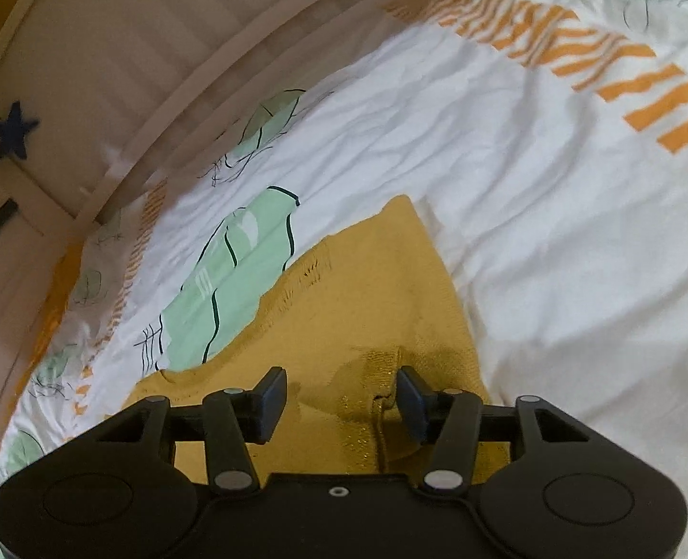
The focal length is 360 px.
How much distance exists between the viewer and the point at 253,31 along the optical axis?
2.482ft

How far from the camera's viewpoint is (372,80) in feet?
1.355

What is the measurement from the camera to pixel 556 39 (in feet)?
0.693

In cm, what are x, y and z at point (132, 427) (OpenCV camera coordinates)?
(-5.3, 3.7, 7.3)

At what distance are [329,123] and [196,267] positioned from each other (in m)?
0.234

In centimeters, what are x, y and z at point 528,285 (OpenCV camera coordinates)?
(7.6, 0.2, 13.4)

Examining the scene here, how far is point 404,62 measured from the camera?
1.315 feet

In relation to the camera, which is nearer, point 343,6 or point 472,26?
point 472,26

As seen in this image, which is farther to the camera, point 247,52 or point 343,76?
point 247,52

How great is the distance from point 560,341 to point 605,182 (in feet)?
0.279

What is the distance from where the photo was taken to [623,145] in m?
0.133

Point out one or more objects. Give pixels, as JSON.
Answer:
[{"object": "dark blue star", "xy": [16, 131]}]

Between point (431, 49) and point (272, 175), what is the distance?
0.869 ft

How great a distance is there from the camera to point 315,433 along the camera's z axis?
0.150m

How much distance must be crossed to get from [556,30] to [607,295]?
0.883 feet

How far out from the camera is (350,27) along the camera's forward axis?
721 millimetres

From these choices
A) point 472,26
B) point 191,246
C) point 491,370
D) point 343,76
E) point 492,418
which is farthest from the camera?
point 343,76

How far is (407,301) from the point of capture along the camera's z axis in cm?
16.0
